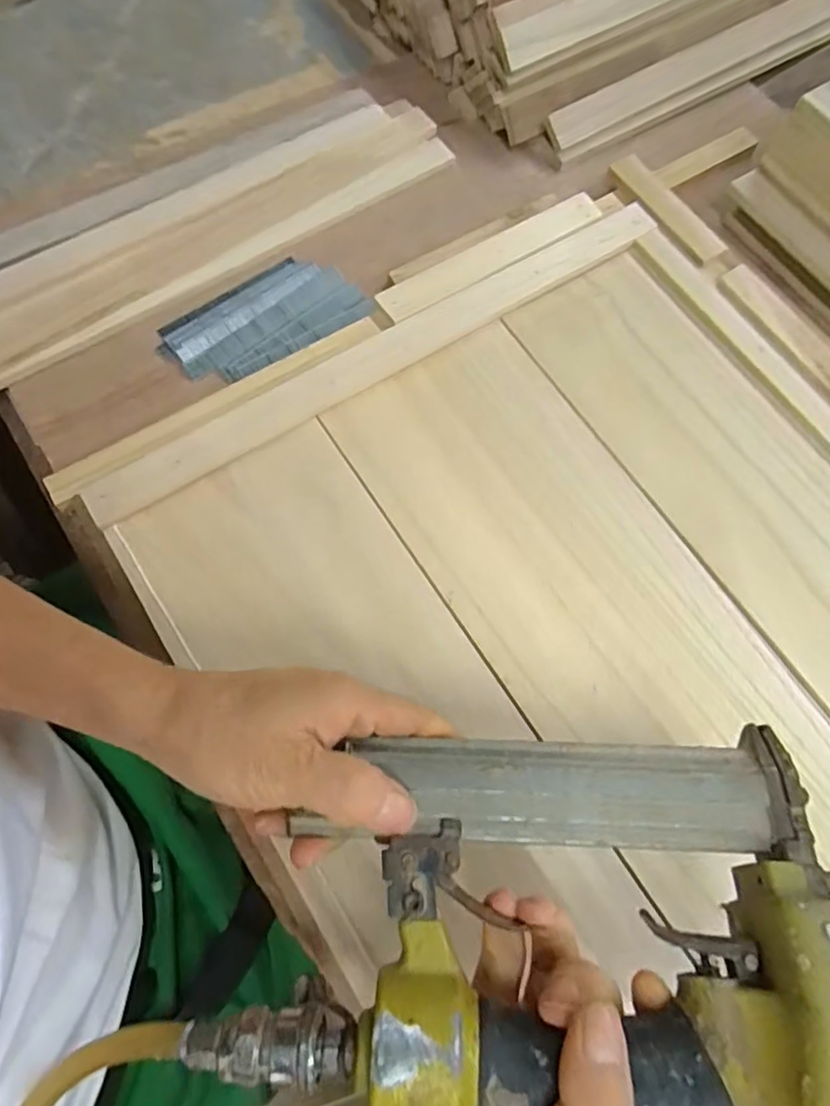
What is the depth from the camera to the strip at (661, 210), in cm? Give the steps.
Edges: (614, 163), (714, 261)
Actual size across the view ≈ 10.7 cm
Apparent size = sqrt((714 - 614)^2 + (261 - 163)^2) = 140 px
Focal length ≈ 610 px
Distance = focal length * actual size / apparent size = 610 * 10.7 / 140 = 46.6 cm
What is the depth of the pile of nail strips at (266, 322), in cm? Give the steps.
Edges: (174, 364), (346, 278)
Actual size across the view ≈ 13.5 cm
Apparent size = sqrt((346 - 174)^2 + (364 - 278)^2) = 192 px
Distance = focal length * actual size / apparent size = 610 * 13.5 / 192 = 42.9 cm
